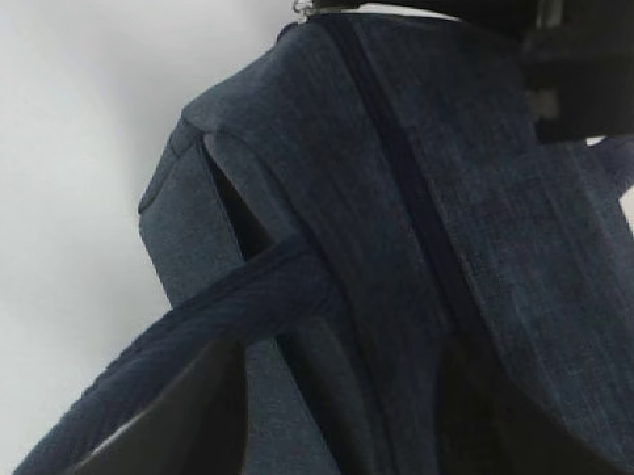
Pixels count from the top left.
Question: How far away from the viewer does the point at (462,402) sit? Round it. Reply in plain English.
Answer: The point at (462,402) sits about 0.10 meters away.

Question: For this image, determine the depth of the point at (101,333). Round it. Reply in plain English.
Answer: Around 0.31 meters.

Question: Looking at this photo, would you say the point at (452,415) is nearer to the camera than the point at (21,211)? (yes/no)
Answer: Yes

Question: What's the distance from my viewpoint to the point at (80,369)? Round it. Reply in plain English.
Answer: 0.31 meters.

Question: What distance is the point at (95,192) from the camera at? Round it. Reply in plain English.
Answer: The point at (95,192) sits about 0.31 meters away.

